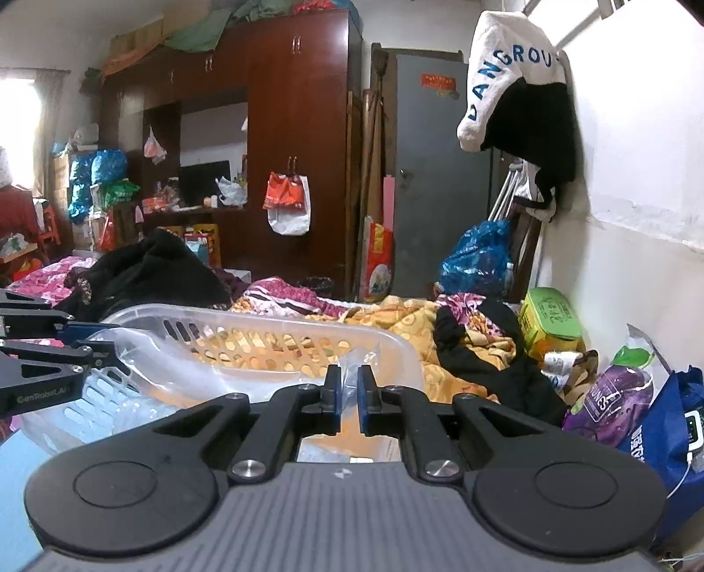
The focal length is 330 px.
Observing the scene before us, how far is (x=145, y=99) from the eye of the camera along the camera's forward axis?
2.152 m

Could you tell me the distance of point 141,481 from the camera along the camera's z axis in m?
0.044

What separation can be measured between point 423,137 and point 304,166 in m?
0.927

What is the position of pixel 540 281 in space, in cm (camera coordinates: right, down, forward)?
(85.0, -6.1, 128.3)

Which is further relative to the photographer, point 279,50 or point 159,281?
point 279,50

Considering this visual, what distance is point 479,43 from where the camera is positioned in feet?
2.626

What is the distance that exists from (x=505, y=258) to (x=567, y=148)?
0.610 meters

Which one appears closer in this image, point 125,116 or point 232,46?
point 232,46

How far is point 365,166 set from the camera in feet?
7.757

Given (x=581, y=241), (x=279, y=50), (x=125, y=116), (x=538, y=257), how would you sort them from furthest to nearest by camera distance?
1. (x=125, y=116)
2. (x=279, y=50)
3. (x=538, y=257)
4. (x=581, y=241)

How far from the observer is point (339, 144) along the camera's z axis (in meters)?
2.073

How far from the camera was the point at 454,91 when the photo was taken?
6.712ft

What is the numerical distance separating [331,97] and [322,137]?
30.5 centimetres

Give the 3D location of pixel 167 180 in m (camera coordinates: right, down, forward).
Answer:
(-1.742, -1.101, 2.646)

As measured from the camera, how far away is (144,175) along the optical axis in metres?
2.428

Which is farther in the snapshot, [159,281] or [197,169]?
[197,169]

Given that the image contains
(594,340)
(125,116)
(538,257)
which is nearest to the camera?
(594,340)

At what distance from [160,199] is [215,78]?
47.10 inches

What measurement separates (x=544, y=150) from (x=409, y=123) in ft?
5.047

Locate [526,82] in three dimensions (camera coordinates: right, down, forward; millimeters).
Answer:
(629, -753, 851)

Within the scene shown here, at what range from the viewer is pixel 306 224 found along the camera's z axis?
2.231 meters

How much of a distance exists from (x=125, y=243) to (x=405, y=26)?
306.9cm

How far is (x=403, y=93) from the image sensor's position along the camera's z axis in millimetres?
2116
